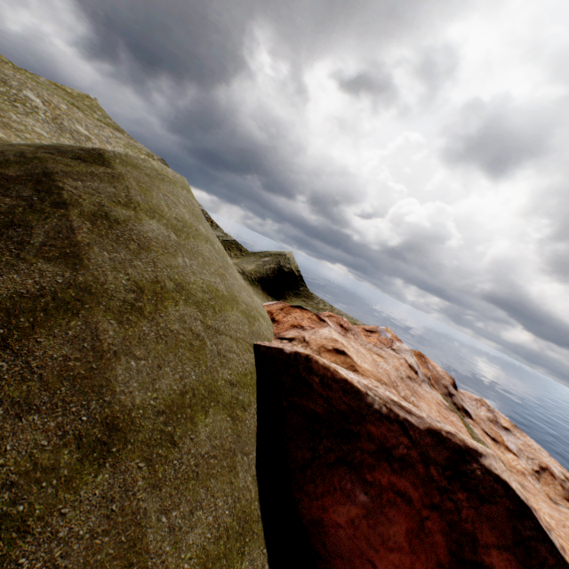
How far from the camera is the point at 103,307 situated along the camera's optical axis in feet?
25.8

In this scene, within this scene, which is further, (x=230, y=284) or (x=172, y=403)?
(x=230, y=284)

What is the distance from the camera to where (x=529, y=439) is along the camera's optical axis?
30.9 m

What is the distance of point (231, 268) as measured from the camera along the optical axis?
1528 cm

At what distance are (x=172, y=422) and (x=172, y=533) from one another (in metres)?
2.40

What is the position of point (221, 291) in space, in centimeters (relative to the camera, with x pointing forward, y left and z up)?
(1235, 272, -29)

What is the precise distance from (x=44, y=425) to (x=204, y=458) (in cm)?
400

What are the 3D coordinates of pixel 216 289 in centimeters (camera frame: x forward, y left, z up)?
(1201, 287, -21)

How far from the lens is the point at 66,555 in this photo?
17.5 ft

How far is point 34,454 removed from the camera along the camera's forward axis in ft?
18.6

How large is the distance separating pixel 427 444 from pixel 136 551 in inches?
383

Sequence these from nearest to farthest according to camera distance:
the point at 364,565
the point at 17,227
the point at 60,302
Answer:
the point at 60,302 → the point at 17,227 → the point at 364,565

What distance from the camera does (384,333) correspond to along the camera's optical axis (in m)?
24.3

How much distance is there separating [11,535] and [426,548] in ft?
37.7

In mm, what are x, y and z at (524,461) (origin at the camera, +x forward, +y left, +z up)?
(26297, -22229, -16394)

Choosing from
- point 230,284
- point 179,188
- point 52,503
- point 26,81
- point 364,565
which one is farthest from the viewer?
point 26,81

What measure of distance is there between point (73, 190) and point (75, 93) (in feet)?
221

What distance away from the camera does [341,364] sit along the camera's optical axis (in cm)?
1321

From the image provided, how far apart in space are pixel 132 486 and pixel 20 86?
4110 cm

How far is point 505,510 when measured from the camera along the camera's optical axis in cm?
950

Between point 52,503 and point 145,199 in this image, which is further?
point 145,199

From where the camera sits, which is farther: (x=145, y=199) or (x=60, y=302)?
(x=145, y=199)

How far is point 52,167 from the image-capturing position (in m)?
9.89
